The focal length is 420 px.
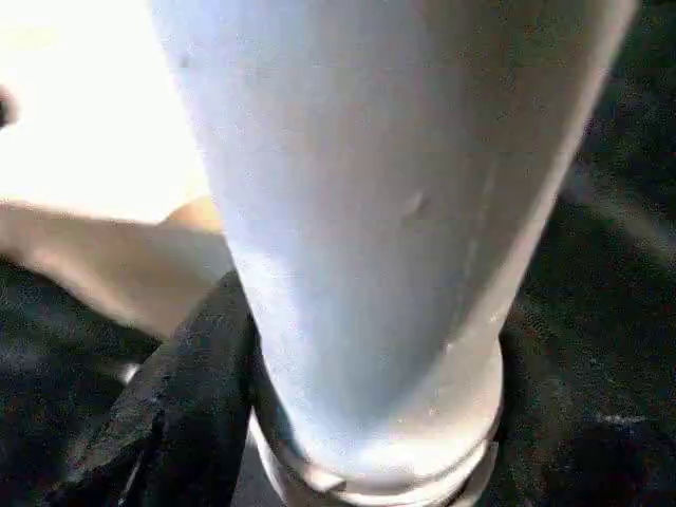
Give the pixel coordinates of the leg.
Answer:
[371, 211]

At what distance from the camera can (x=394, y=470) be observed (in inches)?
3.03
